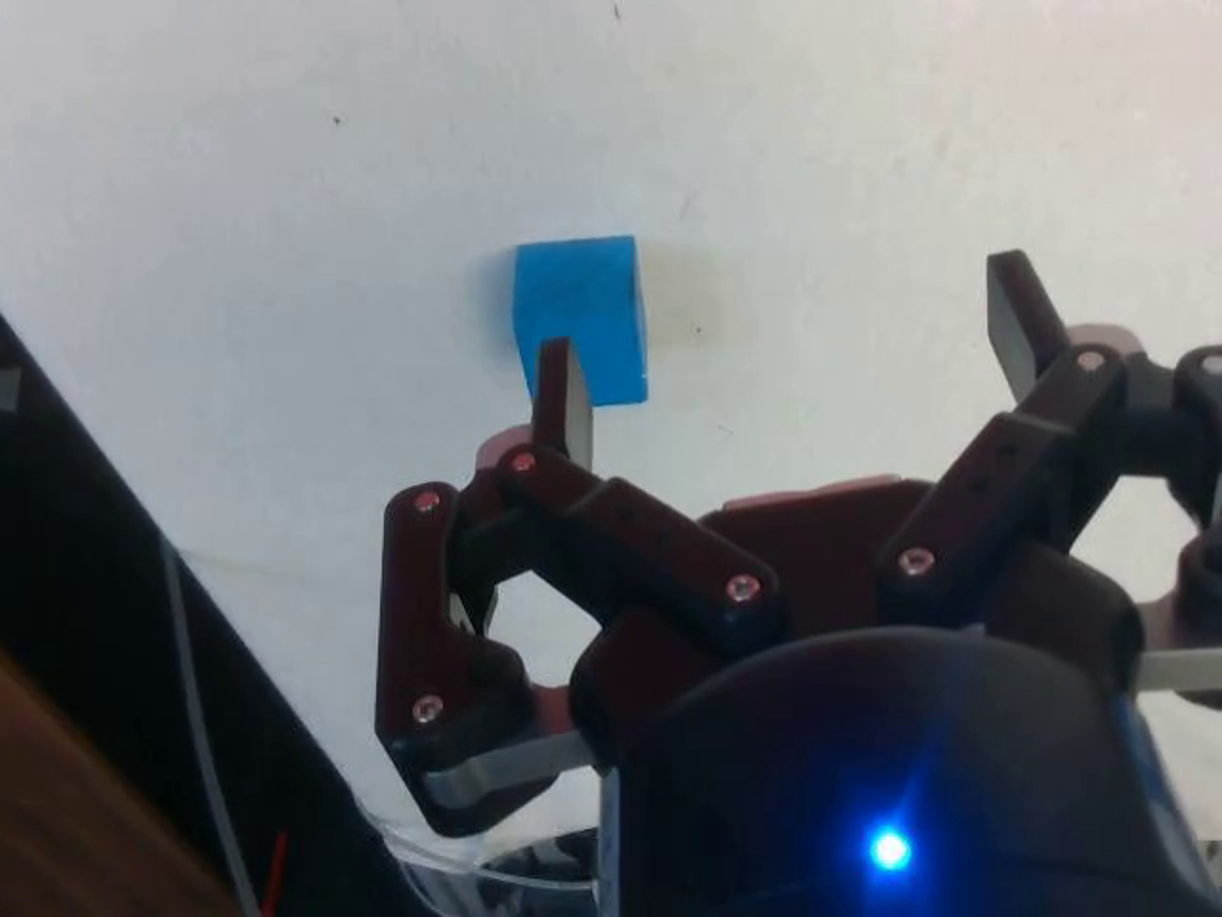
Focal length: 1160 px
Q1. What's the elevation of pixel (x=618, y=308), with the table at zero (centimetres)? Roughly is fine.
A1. ~4 centimetres

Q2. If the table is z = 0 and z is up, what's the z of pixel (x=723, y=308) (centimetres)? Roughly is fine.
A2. ~0 centimetres

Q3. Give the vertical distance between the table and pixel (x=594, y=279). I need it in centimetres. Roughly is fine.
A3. ~3 centimetres

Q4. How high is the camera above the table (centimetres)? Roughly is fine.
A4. ~40 centimetres

